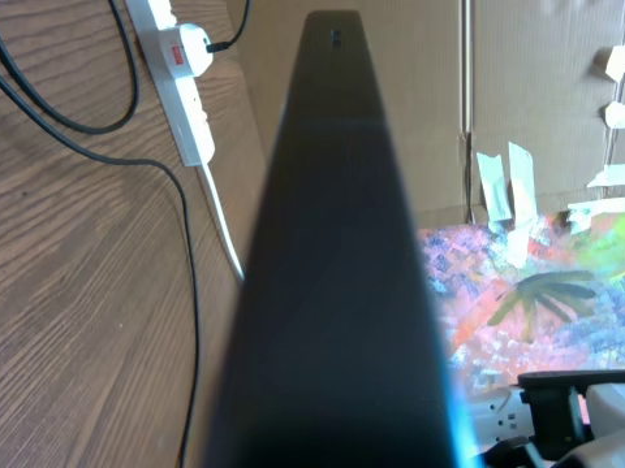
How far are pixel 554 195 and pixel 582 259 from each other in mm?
213

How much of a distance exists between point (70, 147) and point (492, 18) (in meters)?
0.768

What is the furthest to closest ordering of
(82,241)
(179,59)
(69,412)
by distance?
1. (179,59)
2. (82,241)
3. (69,412)

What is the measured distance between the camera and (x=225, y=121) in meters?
0.693

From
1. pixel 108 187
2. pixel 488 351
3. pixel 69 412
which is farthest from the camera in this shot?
pixel 488 351

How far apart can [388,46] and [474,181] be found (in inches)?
13.71

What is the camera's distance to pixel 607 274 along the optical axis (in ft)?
3.383

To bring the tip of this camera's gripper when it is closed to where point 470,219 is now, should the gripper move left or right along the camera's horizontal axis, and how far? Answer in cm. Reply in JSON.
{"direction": "right", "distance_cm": 36.8}

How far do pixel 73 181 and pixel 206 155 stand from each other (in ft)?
0.699

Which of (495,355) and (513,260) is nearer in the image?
(513,260)

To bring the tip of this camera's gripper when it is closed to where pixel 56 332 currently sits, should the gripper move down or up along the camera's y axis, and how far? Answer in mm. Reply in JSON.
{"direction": "down", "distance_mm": 31}

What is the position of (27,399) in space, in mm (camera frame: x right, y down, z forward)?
(-167, 98, 260)

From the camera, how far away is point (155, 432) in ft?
0.229

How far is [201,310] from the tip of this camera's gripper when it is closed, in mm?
439

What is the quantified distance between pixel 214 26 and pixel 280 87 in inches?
7.98

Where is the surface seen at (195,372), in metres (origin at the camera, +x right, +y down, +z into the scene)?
(-0.127, 0.152, 0.473)

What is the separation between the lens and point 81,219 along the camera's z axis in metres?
0.325

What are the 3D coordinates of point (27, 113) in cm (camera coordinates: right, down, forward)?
(-17.9, -7.6, 27.9)

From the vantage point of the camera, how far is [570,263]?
1.020 meters

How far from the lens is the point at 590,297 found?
42.00 inches

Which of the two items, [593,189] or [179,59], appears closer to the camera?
[179,59]

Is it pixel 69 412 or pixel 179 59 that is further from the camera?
pixel 179 59

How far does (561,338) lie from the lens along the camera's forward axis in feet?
3.735

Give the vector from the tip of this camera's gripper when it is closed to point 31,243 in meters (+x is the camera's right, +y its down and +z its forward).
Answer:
(-0.182, -0.028, 0.183)

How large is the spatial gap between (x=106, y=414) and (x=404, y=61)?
0.759m

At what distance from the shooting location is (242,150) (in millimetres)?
771

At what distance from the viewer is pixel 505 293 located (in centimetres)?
107.4
